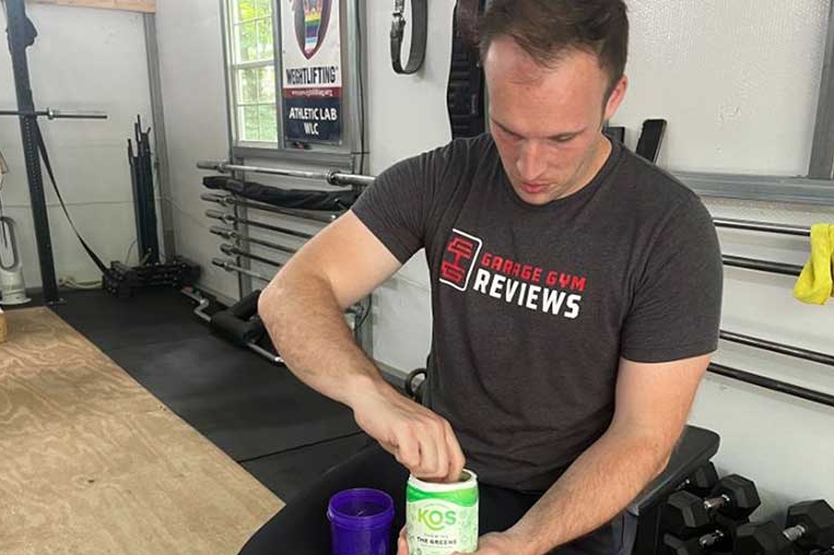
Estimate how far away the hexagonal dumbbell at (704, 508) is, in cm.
206.1
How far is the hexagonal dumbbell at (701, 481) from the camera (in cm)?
214.8
